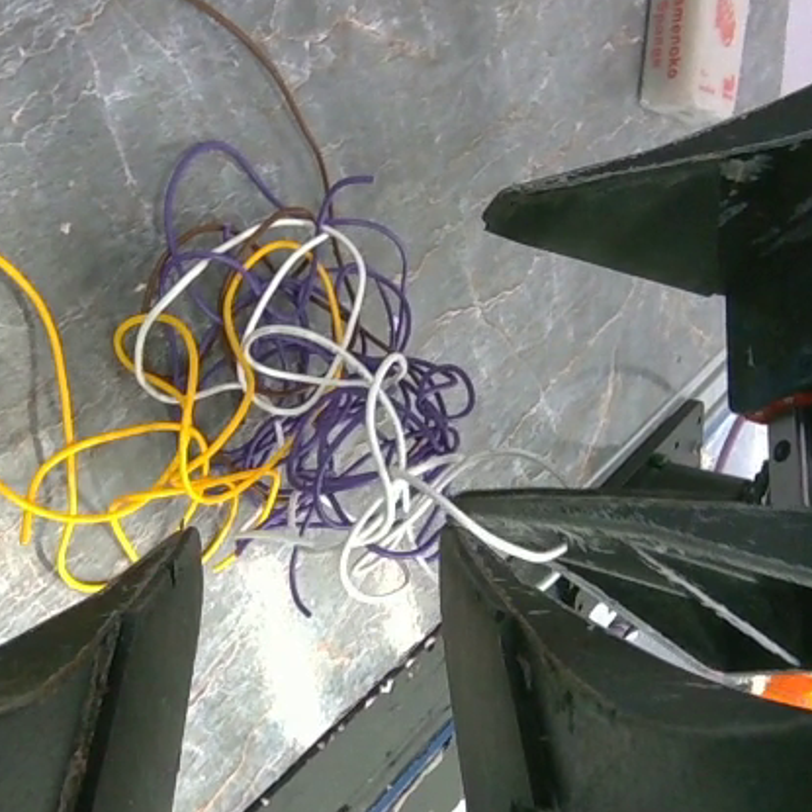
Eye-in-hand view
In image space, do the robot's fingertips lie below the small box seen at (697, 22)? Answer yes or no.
Yes.
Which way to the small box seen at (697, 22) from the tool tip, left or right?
right
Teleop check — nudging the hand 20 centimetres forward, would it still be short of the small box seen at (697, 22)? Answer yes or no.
Yes.
